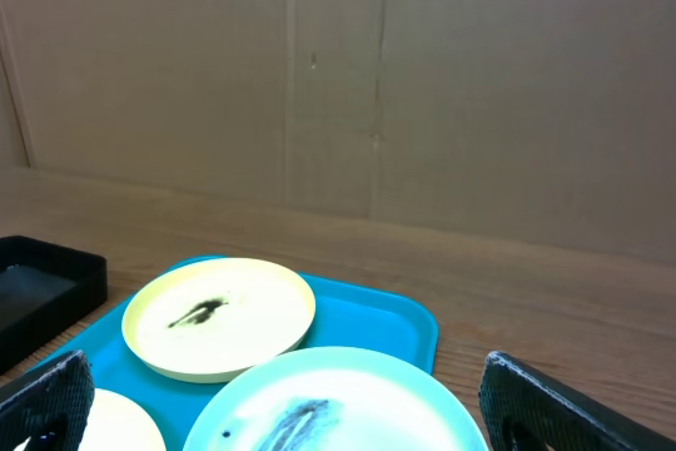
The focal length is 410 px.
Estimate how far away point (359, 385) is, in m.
0.31
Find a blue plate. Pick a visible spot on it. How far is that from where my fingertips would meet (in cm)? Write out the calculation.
Where the fingertips would meet: at (283, 373), depth ~ 9.5 cm
Blue plate: at (324, 407), depth ~ 29.5 cm
Ahead = object depth - fingertip depth = 29.5 - 9.5 = 20.0 cm
Right of the fingertips ~ 3.0 cm
Down from the fingertips ~ 9.9 cm
Straight-line distance = sqrt(ahead**2 + right**2 + down**2) = sqrt(20.0**2 + 3.0**2 + 9.9**2) = 22.5 cm
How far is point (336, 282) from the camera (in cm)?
43.6
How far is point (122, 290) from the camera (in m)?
0.47
